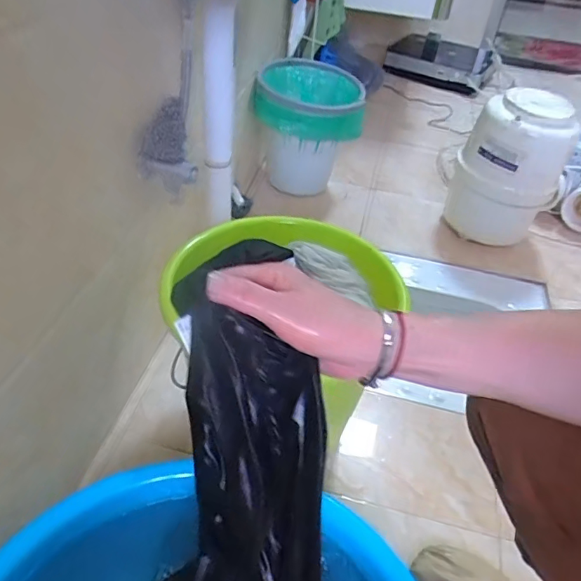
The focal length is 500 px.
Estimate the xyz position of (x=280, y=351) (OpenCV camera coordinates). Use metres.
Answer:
(-0.006, 0.038, 0.316)

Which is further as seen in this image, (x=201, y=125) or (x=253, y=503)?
(x=201, y=125)

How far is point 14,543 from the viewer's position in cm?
54.2

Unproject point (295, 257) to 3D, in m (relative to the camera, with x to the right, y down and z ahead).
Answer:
(0.008, -0.047, 0.723)

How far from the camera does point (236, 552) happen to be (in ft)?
1.057

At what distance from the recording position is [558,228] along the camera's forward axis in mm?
1311

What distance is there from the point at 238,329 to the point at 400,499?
601mm

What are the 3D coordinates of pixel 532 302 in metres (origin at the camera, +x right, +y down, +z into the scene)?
(0.566, 0.027, 1.176)

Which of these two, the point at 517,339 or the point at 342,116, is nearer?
the point at 517,339

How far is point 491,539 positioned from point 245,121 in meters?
1.017

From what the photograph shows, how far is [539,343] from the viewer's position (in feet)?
1.119

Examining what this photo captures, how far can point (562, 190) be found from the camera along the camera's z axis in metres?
1.293

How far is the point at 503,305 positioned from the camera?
1159mm

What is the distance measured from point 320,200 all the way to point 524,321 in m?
1.040

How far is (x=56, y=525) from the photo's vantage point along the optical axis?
55.0 centimetres

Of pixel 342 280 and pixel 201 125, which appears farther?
pixel 201 125

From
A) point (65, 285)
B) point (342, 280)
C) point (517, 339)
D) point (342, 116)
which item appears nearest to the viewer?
point (517, 339)

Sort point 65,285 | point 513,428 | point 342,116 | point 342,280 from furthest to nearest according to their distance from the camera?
point 342,116 → point 342,280 → point 65,285 → point 513,428

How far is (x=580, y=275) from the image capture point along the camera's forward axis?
1215mm

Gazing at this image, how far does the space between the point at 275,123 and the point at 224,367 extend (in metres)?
1.014

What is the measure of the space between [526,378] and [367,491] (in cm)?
51.3

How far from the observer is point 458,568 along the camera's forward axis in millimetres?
664

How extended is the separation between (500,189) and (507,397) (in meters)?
0.873
